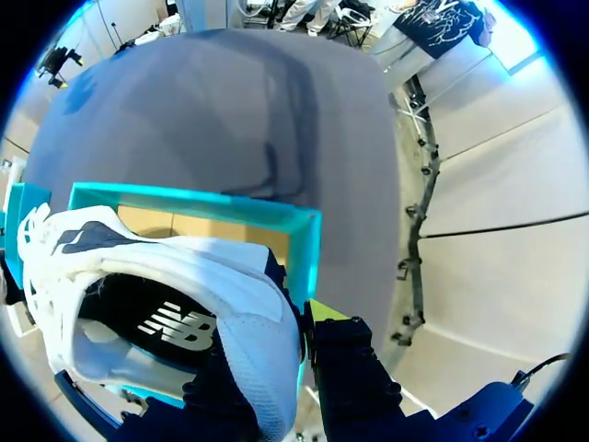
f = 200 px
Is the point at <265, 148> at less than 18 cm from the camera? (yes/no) no
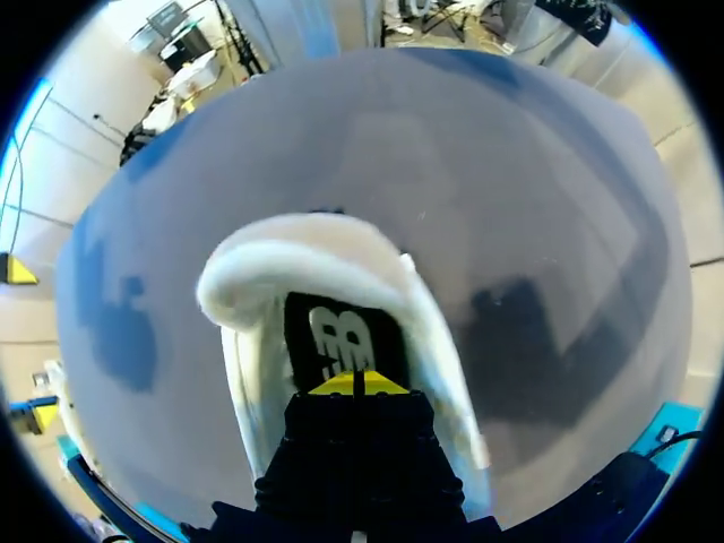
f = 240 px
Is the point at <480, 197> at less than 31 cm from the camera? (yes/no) yes
